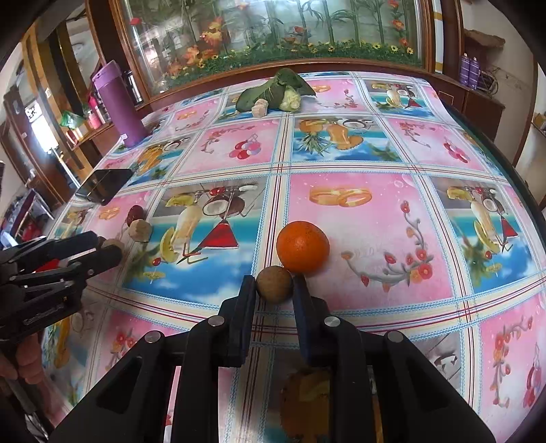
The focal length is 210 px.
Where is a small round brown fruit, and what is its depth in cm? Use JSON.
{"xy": [275, 284], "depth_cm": 11.4}
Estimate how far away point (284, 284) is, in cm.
11.5
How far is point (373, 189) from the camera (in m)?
0.169
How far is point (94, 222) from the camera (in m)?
0.226
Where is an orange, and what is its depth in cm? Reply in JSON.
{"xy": [303, 246], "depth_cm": 11.5}
